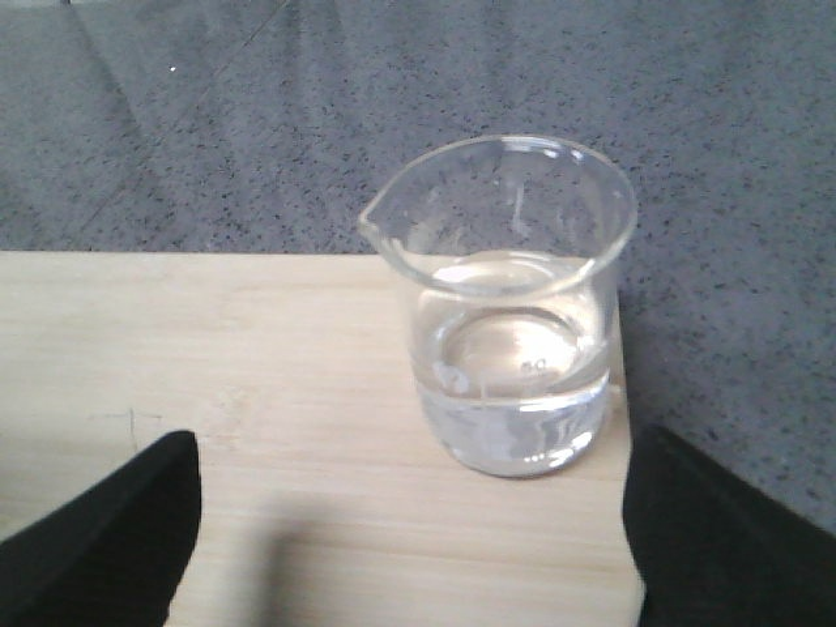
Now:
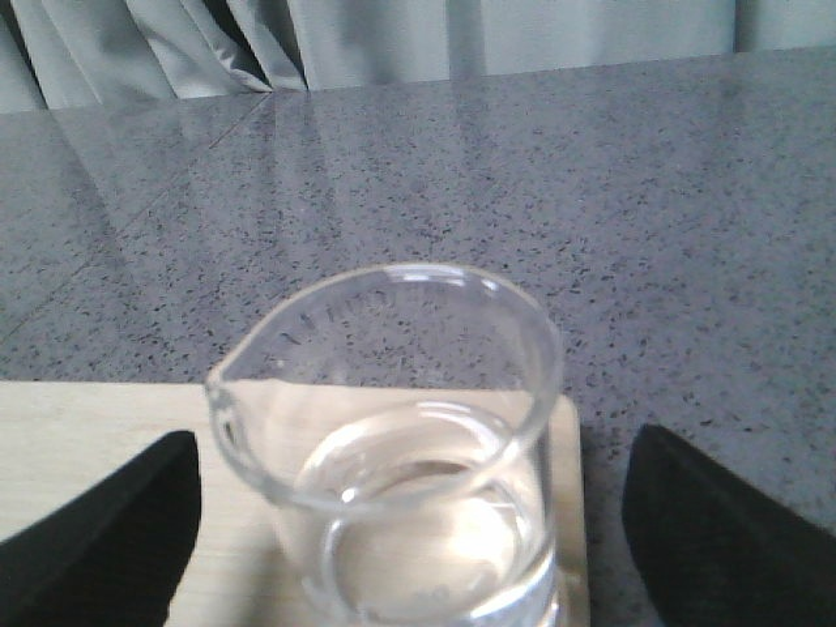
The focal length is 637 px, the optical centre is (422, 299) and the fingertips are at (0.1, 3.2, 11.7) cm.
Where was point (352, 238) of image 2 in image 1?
[395, 133]
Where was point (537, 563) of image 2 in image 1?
[593, 372]
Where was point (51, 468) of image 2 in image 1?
[173, 319]
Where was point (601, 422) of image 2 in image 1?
[630, 286]
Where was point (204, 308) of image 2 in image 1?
[268, 196]
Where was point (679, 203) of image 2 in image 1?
[701, 101]
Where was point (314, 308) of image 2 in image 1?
[432, 171]
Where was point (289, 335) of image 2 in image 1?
[413, 191]
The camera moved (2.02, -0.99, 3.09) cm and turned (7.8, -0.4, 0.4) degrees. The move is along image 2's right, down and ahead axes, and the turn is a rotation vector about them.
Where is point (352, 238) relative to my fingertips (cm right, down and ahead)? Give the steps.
Same point in image 1: (395, 133)
Lens distortion: small
Without the rotation = (395, 133) rotated by (-7.8, 0.4, -0.4) degrees = (399, 223)
Parallax in x = 399 − 352 = 47 px
Pixels from centre = 399 − 422 = -23 px
Depth = (focal length × move right − pixels from centre × move ahead) ÷ parallax = (637 × 2.02 − (-23) × 3.09) ÷ 47 = (1286.74 − (-71.07)) ÷ 47 = 1357.81 ÷ 47 = 28.9 cm
Right of the camera = (x − centre x) × depth ÷ focal length = (352 − 422) × 28.9 ÷ 637 = -3.2 cm
Down from the camera = (y − centre y) × depth ÷ focal length = (238 − 299) × 28.9 ÷ 637 = -2.8 cm
Offset = (right, down, depth) − fingertips = (-3.2, -2.8, 28.9) − (0.1, 3.2, 11.7) = (-3.3, -6.0, 17.2) cm
Between the fingers? no
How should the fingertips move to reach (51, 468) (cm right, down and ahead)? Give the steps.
Same point in image 1: (173, 319)
Lens distortion: small
Without the rotation = (173, 319) rotated by (-7.8, 0.4, -0.4) degrees = (175, 408)
Parallax in x = 175 − 51 = 124 px
Pixels from centre = 175 − 422 = -247 px
Depth = (focal length × move right − pixels from centre × move ahead) ÷ parallax = (637 × 2.02 − (-247) × 3.09) ÷ 124 = (1286.74 − (-763.23)) ÷ 124 = 2049.97 ÷ 124 = 16.5 cm
Right of the camera = (x − centre x) × depth ÷ focal length = (51 − 422) × 16.5 ÷ 637 = -9.6 cm
Down from the camera = (y − centre y) × depth ÷ focal length = (468 − 299) × 16.5 ÷ 637 = 4.4 cm
Offset = (right, down, depth) − fingertips = (-9.6, 4.4, 16.5) − (0.1, 3.2, 11.7) = (-9.7, 1.2, 4.8) cm
Between the fingers? no
